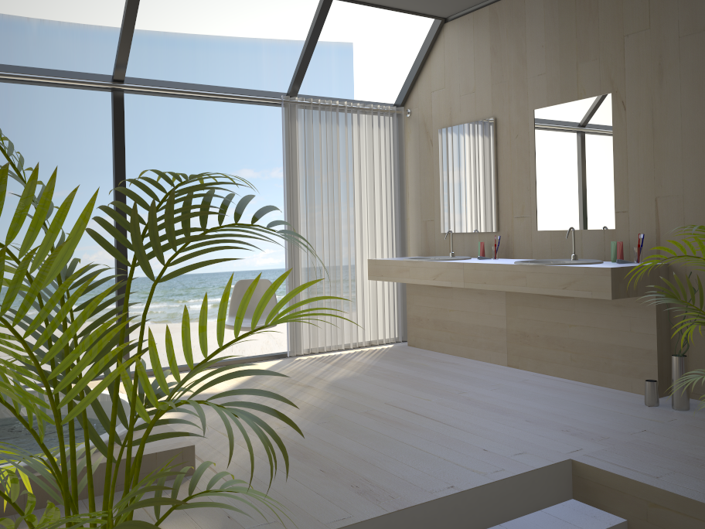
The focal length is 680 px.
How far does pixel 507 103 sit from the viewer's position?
5.03 m

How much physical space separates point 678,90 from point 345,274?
291 centimetres

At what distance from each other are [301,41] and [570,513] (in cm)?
1453

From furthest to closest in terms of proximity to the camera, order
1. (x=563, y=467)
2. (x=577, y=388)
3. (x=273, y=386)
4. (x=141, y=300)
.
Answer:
(x=141, y=300)
(x=273, y=386)
(x=577, y=388)
(x=563, y=467)

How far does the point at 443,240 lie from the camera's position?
226 inches

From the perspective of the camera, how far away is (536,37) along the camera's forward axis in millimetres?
4760

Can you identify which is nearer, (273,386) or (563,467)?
(563,467)

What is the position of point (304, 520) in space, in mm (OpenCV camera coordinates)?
(-168, 891, 2448)

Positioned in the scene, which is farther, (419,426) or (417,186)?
(417,186)

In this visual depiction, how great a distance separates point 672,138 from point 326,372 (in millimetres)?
2751

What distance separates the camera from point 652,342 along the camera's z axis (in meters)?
3.99

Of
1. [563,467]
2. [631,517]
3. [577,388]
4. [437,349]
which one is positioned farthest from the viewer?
[437,349]

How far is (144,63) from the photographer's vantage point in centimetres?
1478

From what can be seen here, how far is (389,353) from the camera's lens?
5.66m

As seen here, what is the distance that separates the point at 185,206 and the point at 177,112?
14.5m

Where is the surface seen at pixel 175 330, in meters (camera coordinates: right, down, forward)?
(-3.89, 1.45, 15.25)

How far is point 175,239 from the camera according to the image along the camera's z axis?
4.47 feet

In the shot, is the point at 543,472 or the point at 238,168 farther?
the point at 238,168

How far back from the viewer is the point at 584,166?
448cm

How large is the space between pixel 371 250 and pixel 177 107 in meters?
10.6

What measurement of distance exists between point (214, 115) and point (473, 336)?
11.5m

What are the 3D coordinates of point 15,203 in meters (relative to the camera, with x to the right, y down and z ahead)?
(-6.75, -1.22, 13.78)

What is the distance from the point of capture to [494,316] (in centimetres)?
508
